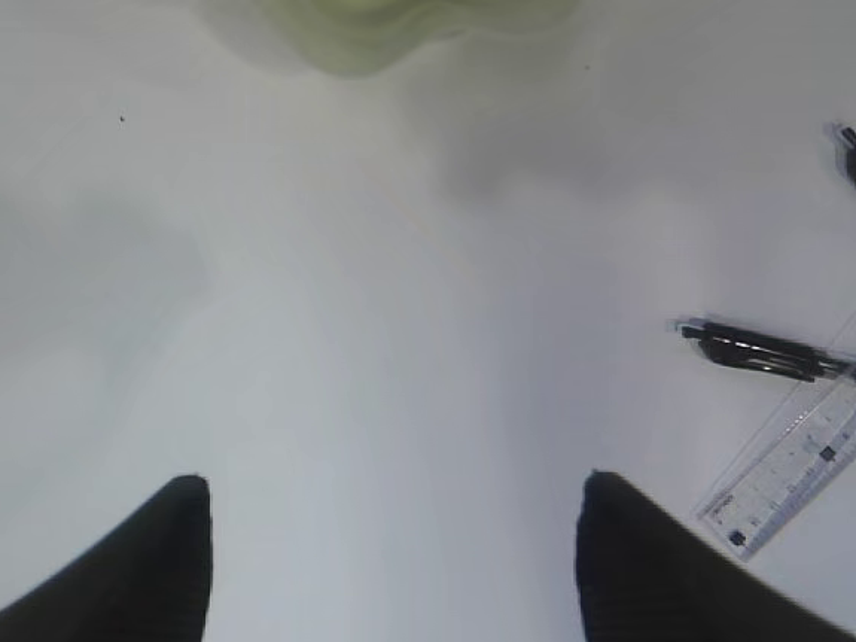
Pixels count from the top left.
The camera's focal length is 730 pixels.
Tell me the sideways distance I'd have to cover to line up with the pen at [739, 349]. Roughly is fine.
143 mm to the right

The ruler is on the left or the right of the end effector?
Right

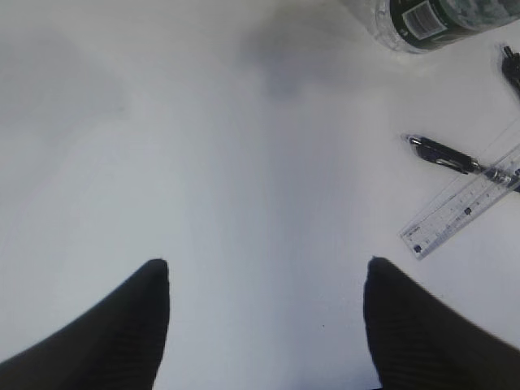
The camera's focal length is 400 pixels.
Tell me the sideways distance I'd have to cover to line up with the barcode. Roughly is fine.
97 mm to the right

